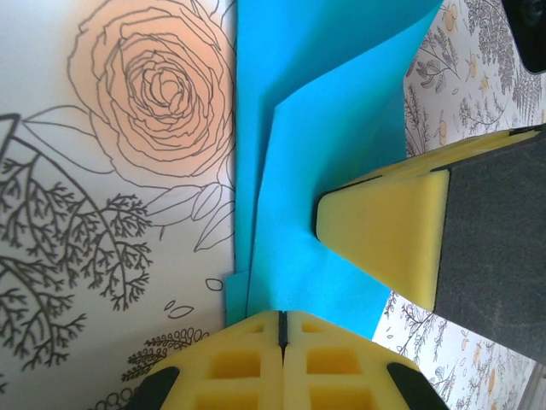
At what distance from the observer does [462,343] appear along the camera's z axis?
0.749ft

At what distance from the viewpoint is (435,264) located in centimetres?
8.0

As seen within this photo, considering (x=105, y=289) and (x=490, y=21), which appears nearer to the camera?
(x=105, y=289)

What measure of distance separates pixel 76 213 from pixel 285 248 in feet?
0.180

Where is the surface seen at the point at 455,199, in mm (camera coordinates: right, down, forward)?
(41, -1, 76)

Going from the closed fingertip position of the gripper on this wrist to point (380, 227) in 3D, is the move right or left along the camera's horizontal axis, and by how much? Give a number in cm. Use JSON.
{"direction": "right", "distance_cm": 2.6}

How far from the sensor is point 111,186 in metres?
0.065

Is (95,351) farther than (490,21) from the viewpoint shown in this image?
No

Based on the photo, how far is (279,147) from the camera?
0.299 feet

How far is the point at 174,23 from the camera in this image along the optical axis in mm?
72

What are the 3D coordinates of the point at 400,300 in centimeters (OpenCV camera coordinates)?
(5.9, 4.5, 15.6)

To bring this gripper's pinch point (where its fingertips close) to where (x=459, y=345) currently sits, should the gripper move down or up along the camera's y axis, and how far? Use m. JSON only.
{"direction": "down", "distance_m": 0.061}

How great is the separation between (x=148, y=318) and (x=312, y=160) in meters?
0.062

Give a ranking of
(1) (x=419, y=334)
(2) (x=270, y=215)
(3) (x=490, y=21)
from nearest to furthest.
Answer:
(2) (x=270, y=215), (1) (x=419, y=334), (3) (x=490, y=21)

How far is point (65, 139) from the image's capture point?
5.9cm

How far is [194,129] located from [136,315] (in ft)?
0.140

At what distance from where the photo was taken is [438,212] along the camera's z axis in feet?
0.255

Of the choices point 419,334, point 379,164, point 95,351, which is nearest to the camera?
point 95,351

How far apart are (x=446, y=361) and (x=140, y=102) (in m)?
0.228

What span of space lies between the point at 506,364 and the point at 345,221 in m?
0.353

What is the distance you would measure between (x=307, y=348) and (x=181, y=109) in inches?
2.31

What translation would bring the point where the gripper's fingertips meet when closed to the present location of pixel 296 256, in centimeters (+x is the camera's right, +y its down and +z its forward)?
(0.4, -1.9, 0.7)

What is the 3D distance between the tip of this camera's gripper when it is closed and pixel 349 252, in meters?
0.029

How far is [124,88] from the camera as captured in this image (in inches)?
2.58

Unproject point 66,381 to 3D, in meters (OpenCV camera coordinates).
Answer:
(-0.039, 0.032, 0.061)

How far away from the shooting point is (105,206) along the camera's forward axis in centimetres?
6.4

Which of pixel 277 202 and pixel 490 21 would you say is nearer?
pixel 277 202
